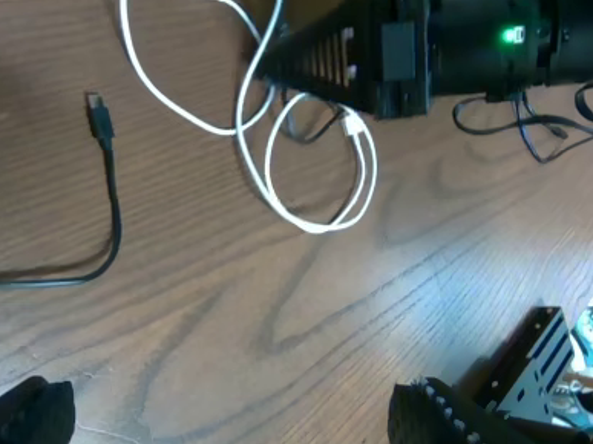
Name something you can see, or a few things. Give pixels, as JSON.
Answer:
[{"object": "white cable", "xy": [316, 228]}]

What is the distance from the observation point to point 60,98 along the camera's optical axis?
0.24 metres

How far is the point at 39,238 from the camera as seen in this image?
22.2 cm

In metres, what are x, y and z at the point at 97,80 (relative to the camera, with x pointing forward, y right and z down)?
(0.252, -0.105, -0.075)

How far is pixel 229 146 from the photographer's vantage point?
1.010 feet

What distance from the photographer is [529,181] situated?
60.6 centimetres

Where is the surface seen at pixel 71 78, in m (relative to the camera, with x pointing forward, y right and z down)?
(0.242, -0.115, -0.073)

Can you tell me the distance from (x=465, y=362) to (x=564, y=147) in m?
0.37

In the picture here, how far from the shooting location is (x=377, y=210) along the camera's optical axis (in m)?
0.41

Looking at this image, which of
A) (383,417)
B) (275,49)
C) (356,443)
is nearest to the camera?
(275,49)

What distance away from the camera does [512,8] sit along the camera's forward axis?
252 millimetres

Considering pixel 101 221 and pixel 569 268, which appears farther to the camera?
pixel 569 268

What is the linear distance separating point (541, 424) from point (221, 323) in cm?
28.1

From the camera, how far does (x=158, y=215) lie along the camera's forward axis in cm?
26.8

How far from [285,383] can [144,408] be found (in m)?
0.10

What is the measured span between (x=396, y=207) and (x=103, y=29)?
26.3cm

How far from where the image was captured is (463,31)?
25.8 centimetres

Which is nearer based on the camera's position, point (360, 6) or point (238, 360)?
point (360, 6)
